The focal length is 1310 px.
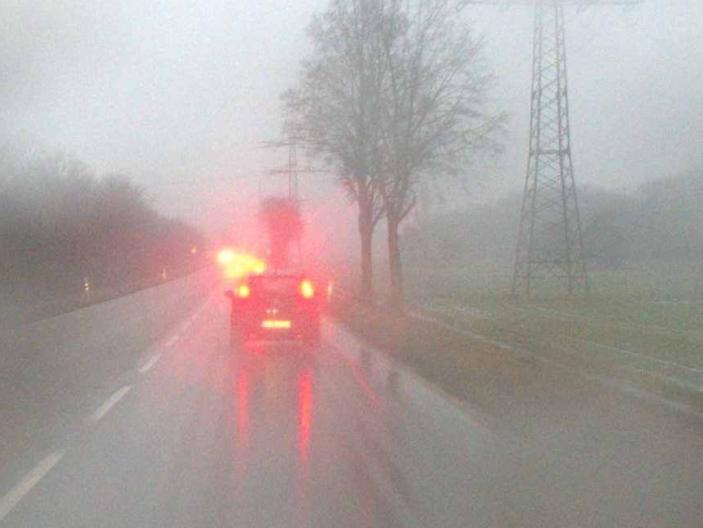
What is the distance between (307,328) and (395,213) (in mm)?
21292

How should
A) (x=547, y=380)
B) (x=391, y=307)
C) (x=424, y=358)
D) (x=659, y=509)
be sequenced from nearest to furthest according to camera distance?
(x=659, y=509) → (x=547, y=380) → (x=424, y=358) → (x=391, y=307)

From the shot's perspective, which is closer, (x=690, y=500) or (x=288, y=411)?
(x=690, y=500)

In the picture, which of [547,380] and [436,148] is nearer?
[547,380]

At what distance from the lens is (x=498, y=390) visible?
635 inches

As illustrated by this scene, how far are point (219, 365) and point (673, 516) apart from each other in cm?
1487

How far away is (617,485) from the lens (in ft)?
32.5

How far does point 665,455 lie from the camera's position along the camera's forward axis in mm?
11138

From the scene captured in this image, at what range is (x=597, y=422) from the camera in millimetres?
13138

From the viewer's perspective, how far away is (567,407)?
46.1ft

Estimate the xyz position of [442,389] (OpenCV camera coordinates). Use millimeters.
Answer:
(1179, 1562, 17195)

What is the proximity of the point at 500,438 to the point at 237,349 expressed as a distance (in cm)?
1082

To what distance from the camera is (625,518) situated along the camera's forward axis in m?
8.75

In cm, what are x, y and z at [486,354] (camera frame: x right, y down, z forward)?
(207, 132, 2038)

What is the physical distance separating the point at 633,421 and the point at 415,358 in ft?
32.0

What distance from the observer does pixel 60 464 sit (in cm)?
1023

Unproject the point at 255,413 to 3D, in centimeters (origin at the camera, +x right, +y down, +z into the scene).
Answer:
(-166, 248, 2279)

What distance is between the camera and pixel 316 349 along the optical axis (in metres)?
23.0

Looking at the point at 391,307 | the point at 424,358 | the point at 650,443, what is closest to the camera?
the point at 650,443

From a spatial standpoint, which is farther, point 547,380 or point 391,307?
point 391,307

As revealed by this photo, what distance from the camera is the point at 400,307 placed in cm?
4384

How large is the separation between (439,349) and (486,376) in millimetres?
5389

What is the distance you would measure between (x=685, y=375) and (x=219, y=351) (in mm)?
19420
